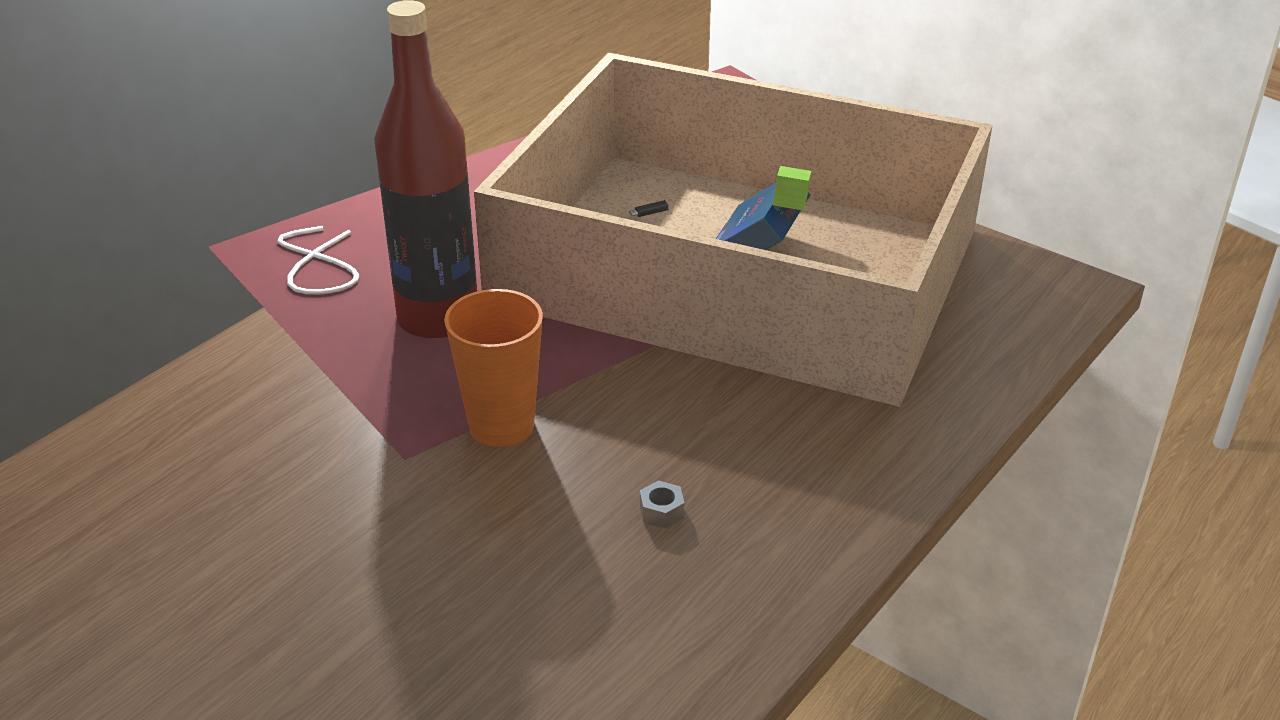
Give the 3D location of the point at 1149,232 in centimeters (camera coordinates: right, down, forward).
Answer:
(55.1, -13.8, 154.5)

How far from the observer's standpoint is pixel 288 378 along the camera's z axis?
4.092 feet

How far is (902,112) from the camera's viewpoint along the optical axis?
4.538 ft

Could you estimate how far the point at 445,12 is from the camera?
13.241 ft

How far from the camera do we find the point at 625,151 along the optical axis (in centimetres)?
153.5

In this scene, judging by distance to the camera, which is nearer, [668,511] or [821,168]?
[668,511]

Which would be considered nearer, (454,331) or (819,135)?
(454,331)

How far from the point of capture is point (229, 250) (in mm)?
1406

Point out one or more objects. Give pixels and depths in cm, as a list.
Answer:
- nut (665, 497): 112.0 cm
- cup (496, 367): 111.4 cm

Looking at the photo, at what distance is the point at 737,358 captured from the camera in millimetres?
1258

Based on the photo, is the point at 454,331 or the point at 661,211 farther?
the point at 661,211

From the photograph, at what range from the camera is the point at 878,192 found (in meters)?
1.443

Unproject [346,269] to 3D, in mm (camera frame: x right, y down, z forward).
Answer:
(-283, -87, 1379)

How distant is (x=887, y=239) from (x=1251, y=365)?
1.322m

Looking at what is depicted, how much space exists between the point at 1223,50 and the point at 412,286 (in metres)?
0.819

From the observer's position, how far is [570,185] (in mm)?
1446

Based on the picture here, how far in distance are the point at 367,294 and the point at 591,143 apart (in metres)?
0.291

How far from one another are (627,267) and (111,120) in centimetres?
65.1
